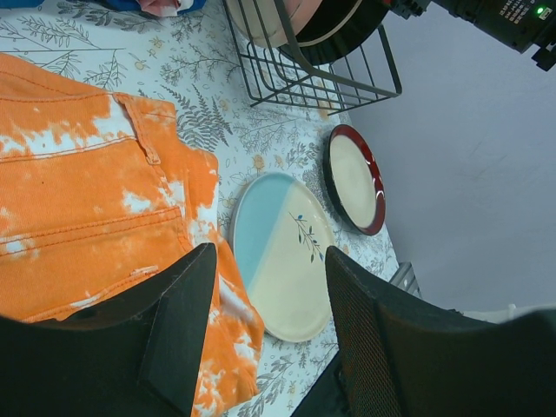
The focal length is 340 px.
the surface at column 503, row 274 camera range = 65 cm
more remote of the surface at column 71, row 193 and the surface at column 546, row 246 = The surface at column 546, row 246
the surface at column 316, row 189 range from camera = 53 cm
the surface at column 445, row 214 distance from lens = 68 cm
